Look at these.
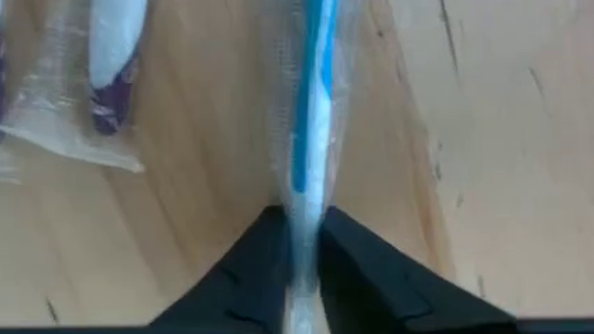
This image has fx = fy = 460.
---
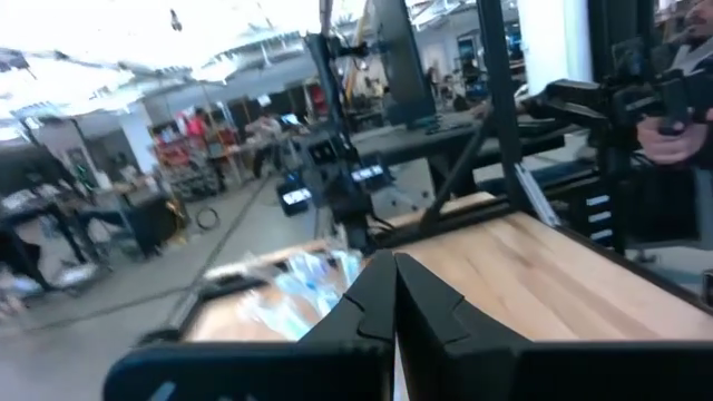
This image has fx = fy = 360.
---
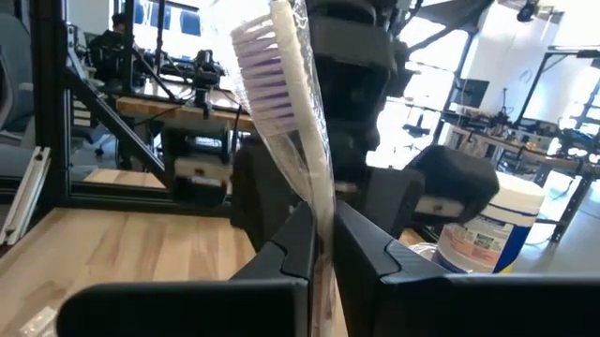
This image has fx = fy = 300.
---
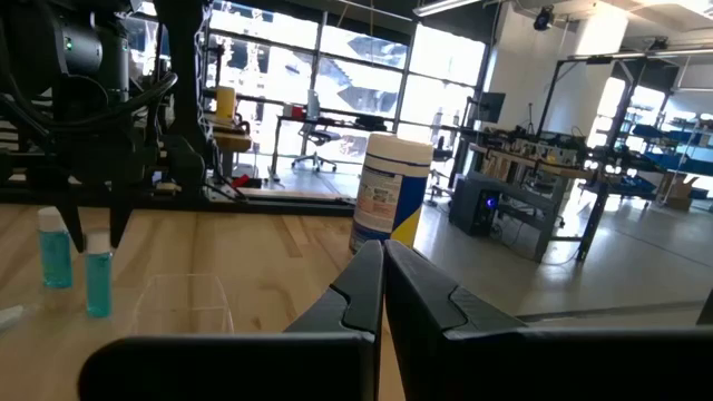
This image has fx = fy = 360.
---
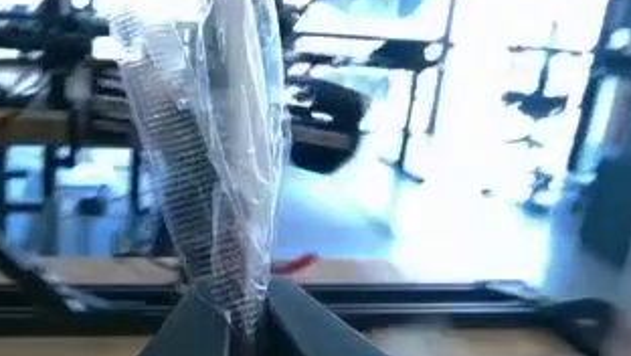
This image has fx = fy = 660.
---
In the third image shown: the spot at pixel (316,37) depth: 15.7cm
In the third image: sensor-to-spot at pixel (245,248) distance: 51.5cm
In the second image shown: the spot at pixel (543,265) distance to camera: 58.3cm
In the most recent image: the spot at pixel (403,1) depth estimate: 470.1cm
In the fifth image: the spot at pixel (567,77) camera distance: 461.5cm
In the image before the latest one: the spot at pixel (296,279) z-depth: 50.2cm
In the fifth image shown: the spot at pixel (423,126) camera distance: 486.2cm
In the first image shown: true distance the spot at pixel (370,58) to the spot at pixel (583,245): 6.6cm
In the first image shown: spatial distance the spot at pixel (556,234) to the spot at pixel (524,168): 1.9cm
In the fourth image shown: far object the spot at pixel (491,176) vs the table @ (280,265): The spot at pixel (491,176)
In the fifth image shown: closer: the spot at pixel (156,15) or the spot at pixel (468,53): The spot at pixel (156,15)
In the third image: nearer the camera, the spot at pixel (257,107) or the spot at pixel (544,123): The spot at pixel (257,107)
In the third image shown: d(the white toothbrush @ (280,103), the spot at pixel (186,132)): 8.6cm
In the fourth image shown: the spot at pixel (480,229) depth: 340.5cm
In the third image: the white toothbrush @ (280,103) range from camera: 10.0cm
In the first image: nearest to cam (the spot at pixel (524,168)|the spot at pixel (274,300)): The spot at pixel (274,300)
